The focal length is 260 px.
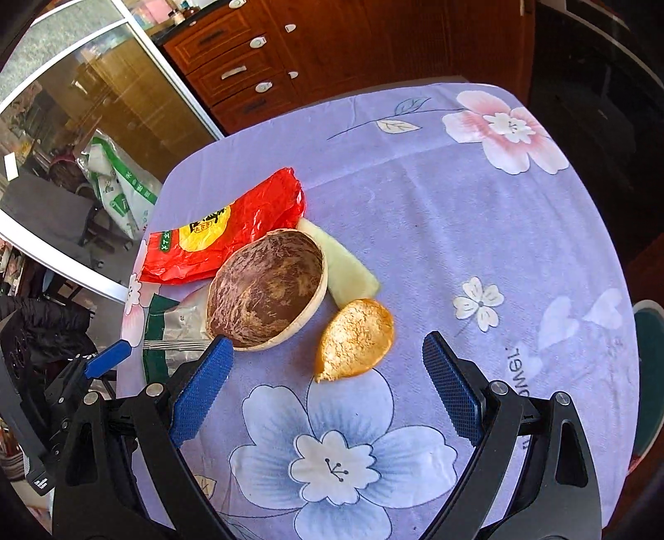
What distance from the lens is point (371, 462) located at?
0.442ft

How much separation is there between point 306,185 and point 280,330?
0.485 ft

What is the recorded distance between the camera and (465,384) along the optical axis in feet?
0.236

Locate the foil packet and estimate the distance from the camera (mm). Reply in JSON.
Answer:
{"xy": [174, 327], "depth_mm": 202}

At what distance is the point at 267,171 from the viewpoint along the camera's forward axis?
280 millimetres

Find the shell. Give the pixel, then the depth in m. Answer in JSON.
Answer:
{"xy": [265, 288], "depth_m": 0.212}

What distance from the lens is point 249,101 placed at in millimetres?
980

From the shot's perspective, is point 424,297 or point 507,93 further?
point 507,93

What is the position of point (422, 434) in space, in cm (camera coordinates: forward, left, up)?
(13.4, -6.2, -11.0)

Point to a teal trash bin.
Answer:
(650, 366)

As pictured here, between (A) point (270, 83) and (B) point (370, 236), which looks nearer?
(B) point (370, 236)

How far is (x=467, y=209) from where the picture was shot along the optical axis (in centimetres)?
18.8

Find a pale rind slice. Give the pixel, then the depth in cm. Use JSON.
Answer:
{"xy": [346, 268], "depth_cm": 19.1}

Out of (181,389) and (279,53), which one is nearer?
(181,389)

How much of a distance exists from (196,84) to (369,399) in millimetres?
1301

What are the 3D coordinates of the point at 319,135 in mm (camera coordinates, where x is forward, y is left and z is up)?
(281, 11, 160)

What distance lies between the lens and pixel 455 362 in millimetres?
83

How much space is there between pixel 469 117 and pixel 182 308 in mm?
371

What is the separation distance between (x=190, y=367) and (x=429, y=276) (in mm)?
162

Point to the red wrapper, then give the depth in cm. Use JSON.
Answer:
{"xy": [224, 232], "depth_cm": 25.1}

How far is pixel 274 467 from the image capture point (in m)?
0.149

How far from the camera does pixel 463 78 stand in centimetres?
86.3

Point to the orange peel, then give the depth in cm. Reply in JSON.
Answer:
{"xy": [356, 339], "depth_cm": 16.0}
